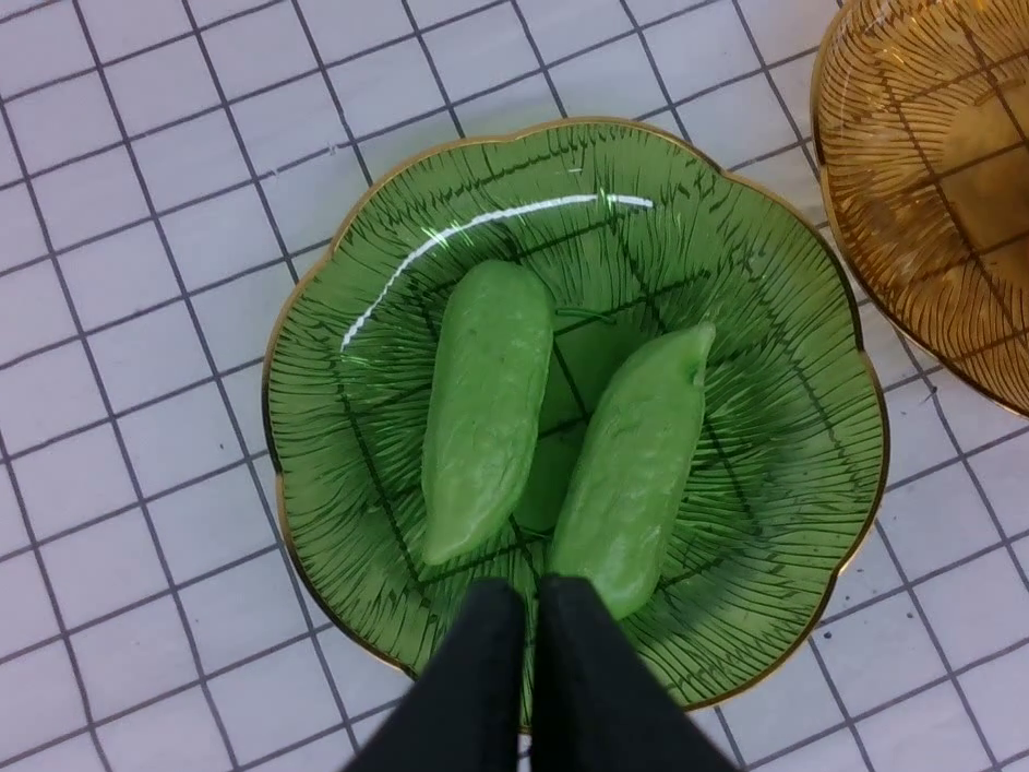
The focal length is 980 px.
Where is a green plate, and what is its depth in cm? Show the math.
Pixel: (663, 247)
Edge pixels: (265, 368), (886, 442)
Size in pixels = sqrt((886 - 265)^2 + (442 - 368)^2) = 625 px
True size: about 24.9 cm
Distance from the camera = focal length * true size / size in pixels = 980 * 24.9 / 625 = 39.0 cm
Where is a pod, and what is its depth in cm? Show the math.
Pixel: (649, 418)
Edge pixels: (582, 447), (686, 478)
Size in pixels = sqrt((686 - 582)^2 + (478 - 447)^2) = 109 px
True size: about 4.2 cm
Distance from the camera = focal length * true size / size in pixels = 980 * 4.2 / 109 = 37.8 cm
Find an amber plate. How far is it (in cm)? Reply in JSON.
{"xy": [959, 80], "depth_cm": 46.6}
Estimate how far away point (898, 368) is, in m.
0.43
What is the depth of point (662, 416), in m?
0.38
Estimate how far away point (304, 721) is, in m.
0.41
